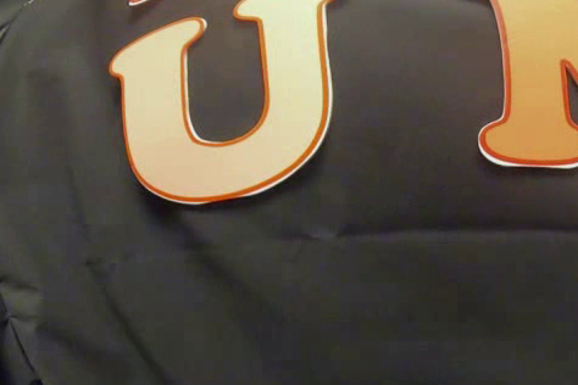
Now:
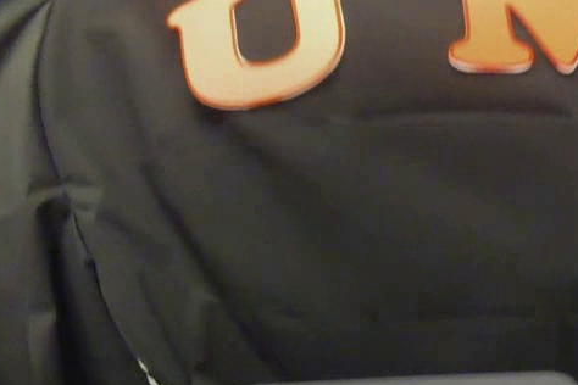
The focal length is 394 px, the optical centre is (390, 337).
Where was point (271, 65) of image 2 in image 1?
[231, 143]
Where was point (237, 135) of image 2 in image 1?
[192, 242]
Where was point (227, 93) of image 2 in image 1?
[176, 180]
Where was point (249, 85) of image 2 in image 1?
[204, 172]
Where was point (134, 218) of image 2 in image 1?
[82, 329]
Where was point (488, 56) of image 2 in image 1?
[533, 143]
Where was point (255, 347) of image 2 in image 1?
out of view
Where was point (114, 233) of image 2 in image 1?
[60, 345]
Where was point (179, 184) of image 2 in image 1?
[129, 293]
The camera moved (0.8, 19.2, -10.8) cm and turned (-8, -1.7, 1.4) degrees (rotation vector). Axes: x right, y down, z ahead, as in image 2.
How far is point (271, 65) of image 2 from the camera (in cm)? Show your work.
In image 1: (231, 143)
Lens distortion: too large to triangulate
Depth by eye ≈ 45.0 cm
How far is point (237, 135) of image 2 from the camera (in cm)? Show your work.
In image 1: (192, 242)
Lens distortion: too large to triangulate
Depth by eye ≈ 54.2 cm
